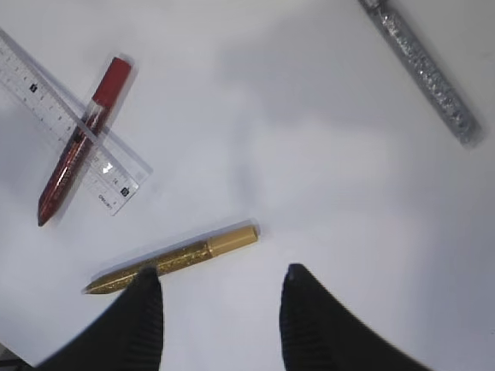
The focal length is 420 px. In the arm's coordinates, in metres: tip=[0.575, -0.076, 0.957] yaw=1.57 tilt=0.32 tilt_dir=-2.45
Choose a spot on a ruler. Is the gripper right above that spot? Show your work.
Ruler: at (114, 173)
Spot straight below the gripper: (264, 182)
Gap right in the picture ≈ -0.103 m
Gap up in the picture ≈ 0.005 m
Picture right, in the arm's axes = (cos(yaw), sin(yaw)) = (cos(1.57), sin(1.57)) = (0.001, 1.000)
Picture up, in the arm's axes = (-sin(yaw), cos(yaw)) = (-1.000, 0.001)
Move = gap right * picture right + gap up * picture up = -0.103 * (0.001, 1.000) + 0.005 * (-1.000, 0.001) = (-0.005, -0.103) m
Goal = tip + move = (0.575, -0.076) + (-0.005, -0.103) = (0.570, -0.179) m
Length of the move = sqrt((-0.005)^2 + (-0.103)^2) = 0.103 m
Lined up (within 0.02 m)? 0.103 >= 0.02, so no
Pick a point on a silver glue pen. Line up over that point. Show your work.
Silver glue pen: at (429, 77)
Spot straight below the gripper: (264, 182)
Gap right in the picture ≈ 0.096 m
Gap up in the picture ≈ 0.066 m
Picture right, in the arm's axes = (cos(yaw), sin(yaw)) = (cos(1.57), sin(1.57)) = (0.001, 1.000)
Picture up, in the arm's axes = (-sin(yaw), cos(yaw)) = (-1.000, 0.001)
Move = gap right * picture right + gap up * picture up = 0.096 * (0.001, 1.000) + 0.066 * (-1.000, 0.001) = (-0.066, 0.096) m
Goal = tip + move = (0.575, -0.076) + (-0.066, 0.096) = (0.509, 0.020) m
Length of the move = sqrt((-0.066)^2 + 0.096^2) = 0.116 m
Lined up to begin with (within 0.02 m)? 0.116 >= 0.02, so no
